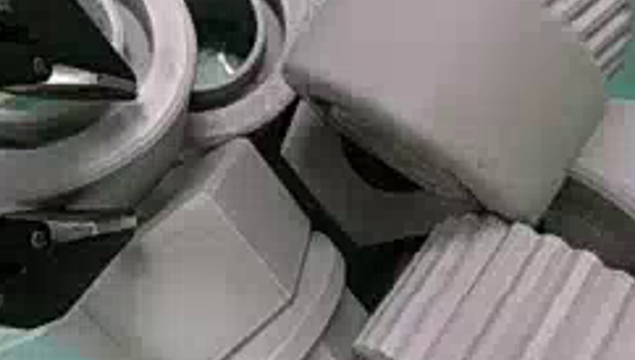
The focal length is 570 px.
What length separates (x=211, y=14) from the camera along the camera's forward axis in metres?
0.275

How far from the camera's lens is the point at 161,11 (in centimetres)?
16.5

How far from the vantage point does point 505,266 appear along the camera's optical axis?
0.503ft

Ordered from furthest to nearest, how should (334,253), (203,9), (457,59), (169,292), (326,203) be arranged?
(203,9)
(326,203)
(334,253)
(169,292)
(457,59)

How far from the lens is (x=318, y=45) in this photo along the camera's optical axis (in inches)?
6.36

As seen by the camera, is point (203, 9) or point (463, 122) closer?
point (463, 122)

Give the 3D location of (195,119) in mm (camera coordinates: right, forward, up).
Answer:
(-48, 230, 24)

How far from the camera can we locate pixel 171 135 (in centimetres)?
18.1

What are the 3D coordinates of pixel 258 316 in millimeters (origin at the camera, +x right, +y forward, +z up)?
(-19, 191, -45)

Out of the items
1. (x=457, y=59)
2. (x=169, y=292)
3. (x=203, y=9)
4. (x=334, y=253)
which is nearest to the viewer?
(x=457, y=59)

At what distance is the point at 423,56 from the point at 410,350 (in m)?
0.080

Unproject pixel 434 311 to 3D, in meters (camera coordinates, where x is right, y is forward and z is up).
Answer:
(0.033, 0.159, -0.037)

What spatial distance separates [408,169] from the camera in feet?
0.667

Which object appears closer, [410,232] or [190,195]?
[190,195]

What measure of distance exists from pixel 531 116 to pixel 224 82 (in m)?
0.128

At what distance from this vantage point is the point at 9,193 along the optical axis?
0.482ft

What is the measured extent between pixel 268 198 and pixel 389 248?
0.072 metres

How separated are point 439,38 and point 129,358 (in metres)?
0.140

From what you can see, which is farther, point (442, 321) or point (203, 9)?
point (203, 9)

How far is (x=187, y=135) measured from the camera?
0.747 feet

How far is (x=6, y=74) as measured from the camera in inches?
4.69

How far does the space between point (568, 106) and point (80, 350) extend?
0.174 meters
